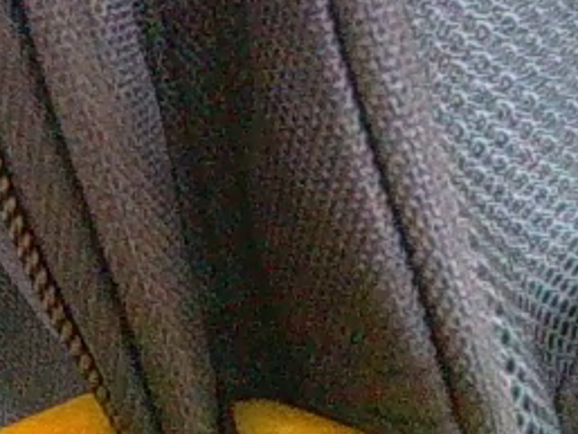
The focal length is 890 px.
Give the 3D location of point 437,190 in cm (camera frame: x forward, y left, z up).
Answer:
(8.2, -1.3, 0.3)

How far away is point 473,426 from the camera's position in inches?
3.38

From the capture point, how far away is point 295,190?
8.4cm

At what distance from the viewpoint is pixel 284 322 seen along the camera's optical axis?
92 millimetres

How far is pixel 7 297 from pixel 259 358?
0.039m

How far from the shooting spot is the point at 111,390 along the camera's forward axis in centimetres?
7.9

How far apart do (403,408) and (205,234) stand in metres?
0.025

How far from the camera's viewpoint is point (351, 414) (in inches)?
3.55

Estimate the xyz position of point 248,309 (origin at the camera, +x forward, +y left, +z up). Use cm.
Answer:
(9.4, 0.4, -0.9)

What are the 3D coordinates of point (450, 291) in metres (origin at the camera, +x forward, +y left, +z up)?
(0.084, -0.014, -0.006)

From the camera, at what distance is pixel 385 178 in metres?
0.081

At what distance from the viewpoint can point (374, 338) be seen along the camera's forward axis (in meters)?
0.086

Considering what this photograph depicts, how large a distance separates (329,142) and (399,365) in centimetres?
2.2

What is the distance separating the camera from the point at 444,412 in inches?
3.37

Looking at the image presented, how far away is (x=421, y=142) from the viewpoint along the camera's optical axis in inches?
3.17
